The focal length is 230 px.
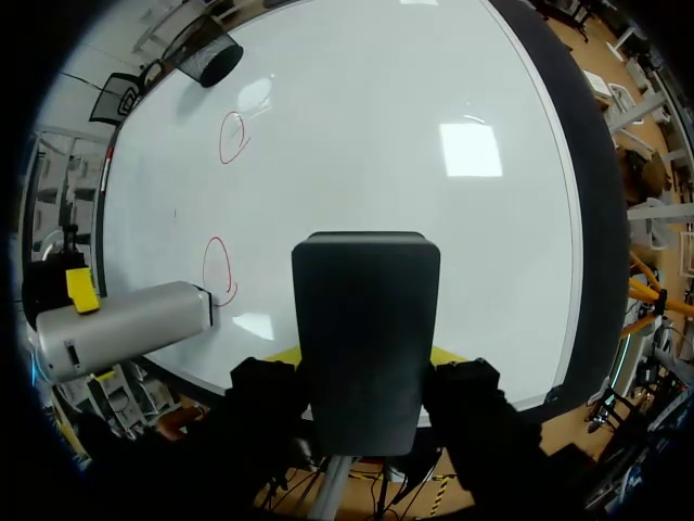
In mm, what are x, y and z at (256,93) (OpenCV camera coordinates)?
(-118, -188, 187)

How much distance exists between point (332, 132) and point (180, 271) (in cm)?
24.1

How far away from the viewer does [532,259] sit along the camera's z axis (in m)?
0.15

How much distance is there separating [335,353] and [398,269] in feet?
0.12

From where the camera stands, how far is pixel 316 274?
72 mm

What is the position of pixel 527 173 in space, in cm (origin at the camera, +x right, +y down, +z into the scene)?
(14.6, -7.6, 14.9)

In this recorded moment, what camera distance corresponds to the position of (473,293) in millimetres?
167

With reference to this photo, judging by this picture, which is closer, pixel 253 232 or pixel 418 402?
pixel 418 402

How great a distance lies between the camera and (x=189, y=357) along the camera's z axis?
0.766 ft

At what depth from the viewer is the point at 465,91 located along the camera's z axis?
0.497 ft

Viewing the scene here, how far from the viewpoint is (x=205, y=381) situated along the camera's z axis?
23.2 centimetres

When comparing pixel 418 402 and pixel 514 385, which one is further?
pixel 514 385

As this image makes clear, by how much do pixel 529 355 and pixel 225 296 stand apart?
1.024 feet

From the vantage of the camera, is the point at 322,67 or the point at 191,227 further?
the point at 191,227

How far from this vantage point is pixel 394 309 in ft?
0.24

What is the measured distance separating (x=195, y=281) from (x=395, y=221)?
230mm

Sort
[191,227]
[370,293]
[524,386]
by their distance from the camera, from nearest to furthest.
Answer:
1. [370,293]
2. [524,386]
3. [191,227]

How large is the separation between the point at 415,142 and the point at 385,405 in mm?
181

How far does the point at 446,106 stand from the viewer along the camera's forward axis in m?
0.16

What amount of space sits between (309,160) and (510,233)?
0.593ft

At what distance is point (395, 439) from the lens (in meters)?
0.09

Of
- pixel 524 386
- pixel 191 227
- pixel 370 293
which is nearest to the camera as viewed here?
pixel 370 293

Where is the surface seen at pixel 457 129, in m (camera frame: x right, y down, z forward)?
(0.081, -0.111, 0.158)
